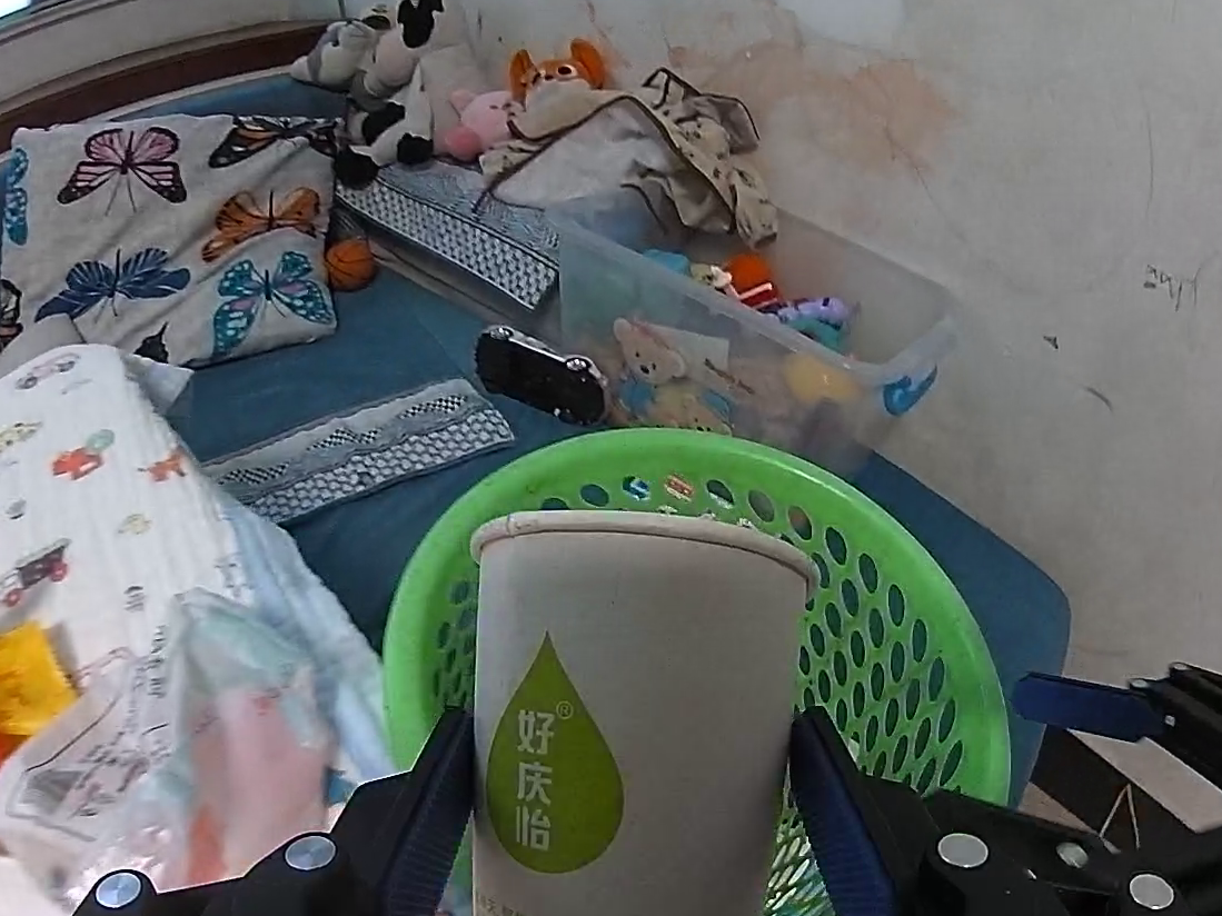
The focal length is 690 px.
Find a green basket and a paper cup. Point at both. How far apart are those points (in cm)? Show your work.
Green basket: pixel (894, 657), depth ≈ 34.2 cm
Paper cup: pixel (634, 643), depth ≈ 9.5 cm
Difference in the image plane ≈ 14.7 cm
Depth difference = 34.2 - 9.5 = 24.7 cm
Total distance = √(difference in the image plane² + depth difference²) = √(14.7² + 24.7²) = 28.7 cm
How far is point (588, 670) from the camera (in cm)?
9.5
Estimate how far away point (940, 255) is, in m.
0.720
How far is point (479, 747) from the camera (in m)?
0.105
